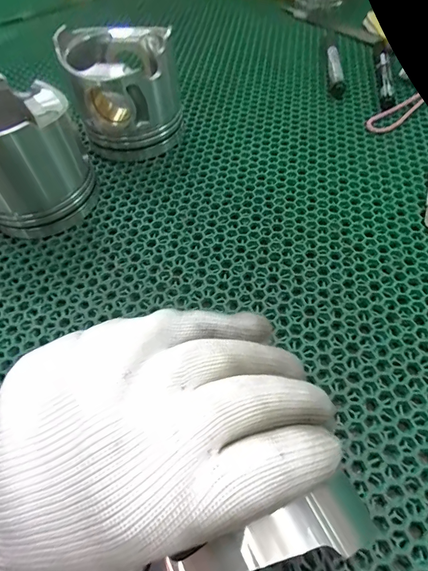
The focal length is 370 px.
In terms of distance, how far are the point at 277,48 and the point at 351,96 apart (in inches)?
6.27

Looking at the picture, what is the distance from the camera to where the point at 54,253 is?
1.133 feet

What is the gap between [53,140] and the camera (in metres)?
0.30

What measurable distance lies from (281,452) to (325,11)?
0.71m

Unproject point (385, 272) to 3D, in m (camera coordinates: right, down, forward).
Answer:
(0.144, -0.010, 0.311)

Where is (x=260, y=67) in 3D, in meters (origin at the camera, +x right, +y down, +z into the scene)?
(0.063, -0.290, 0.521)

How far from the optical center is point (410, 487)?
0.703 ft

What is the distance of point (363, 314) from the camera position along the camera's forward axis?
0.944ft

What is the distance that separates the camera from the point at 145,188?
0.39m

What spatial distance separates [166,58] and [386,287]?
0.29 meters

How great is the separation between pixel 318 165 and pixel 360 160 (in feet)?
0.15

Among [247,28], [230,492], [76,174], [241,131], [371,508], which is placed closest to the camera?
[230,492]

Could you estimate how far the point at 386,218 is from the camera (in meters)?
0.35

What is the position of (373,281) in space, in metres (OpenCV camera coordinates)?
(0.132, -0.003, 0.306)

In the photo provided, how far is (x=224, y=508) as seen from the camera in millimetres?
96

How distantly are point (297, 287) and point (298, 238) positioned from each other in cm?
5.5

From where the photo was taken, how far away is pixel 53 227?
353 millimetres

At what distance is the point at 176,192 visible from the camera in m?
0.39

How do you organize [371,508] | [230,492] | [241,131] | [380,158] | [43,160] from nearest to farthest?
1. [230,492]
2. [371,508]
3. [43,160]
4. [380,158]
5. [241,131]

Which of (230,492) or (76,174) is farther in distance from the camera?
(76,174)

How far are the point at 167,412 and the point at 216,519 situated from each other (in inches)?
1.38

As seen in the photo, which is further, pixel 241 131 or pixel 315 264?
pixel 241 131

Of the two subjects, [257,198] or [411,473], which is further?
[257,198]
